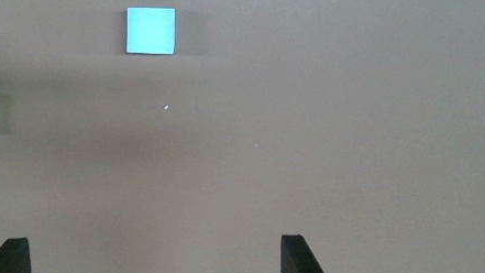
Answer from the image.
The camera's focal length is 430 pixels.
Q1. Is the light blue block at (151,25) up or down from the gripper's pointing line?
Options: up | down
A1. up

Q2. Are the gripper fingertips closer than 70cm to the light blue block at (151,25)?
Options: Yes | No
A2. Yes

